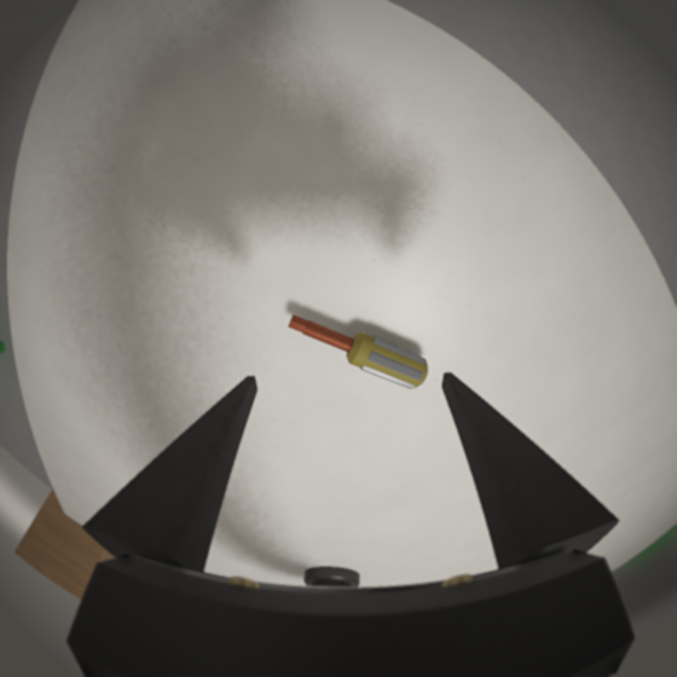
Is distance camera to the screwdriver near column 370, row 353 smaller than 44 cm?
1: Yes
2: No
1
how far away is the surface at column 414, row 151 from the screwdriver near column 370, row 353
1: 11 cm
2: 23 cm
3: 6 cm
1
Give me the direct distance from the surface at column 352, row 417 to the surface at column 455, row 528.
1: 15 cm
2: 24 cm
2
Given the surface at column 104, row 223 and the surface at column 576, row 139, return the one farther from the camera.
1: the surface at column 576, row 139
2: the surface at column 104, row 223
1
